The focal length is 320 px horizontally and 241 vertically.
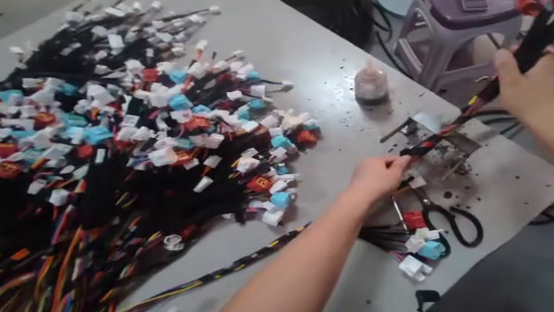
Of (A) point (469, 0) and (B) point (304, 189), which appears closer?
(B) point (304, 189)

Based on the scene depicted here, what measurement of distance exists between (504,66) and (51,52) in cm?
86.4

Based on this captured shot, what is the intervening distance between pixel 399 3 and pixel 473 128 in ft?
4.117

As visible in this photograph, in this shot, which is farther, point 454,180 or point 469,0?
point 469,0

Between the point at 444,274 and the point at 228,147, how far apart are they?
17.45 inches

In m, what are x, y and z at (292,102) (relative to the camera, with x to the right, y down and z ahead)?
(0.033, -0.145, 0.657)

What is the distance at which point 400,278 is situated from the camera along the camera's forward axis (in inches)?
19.13

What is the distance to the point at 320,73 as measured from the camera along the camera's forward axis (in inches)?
25.54

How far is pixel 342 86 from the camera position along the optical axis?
24.43 inches

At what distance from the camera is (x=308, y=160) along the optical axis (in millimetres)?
600

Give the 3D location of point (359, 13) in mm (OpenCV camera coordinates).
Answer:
(344, -799, 1256)

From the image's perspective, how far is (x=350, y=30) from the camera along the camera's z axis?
1.342 meters

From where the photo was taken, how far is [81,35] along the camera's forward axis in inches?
30.02

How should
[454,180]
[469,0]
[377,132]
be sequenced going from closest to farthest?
[454,180]
[377,132]
[469,0]

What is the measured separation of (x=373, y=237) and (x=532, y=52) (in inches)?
16.09

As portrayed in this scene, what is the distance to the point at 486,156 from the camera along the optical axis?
0.498 m

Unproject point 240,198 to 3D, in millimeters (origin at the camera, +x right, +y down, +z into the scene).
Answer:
(-59, 96, 599)

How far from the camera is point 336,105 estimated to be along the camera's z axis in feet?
2.008

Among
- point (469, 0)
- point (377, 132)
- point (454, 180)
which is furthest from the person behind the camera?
point (469, 0)

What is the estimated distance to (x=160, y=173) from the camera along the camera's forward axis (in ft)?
1.851

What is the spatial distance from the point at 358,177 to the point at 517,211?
0.291 m

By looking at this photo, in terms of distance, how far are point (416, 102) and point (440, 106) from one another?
0.155ft

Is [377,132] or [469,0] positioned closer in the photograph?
[377,132]
